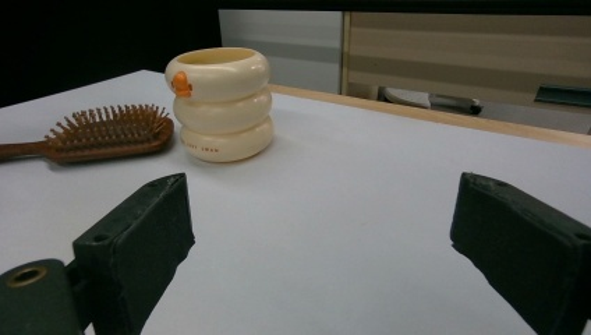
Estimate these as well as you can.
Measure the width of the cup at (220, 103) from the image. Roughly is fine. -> 10cm
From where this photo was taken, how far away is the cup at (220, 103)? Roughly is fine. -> 28cm
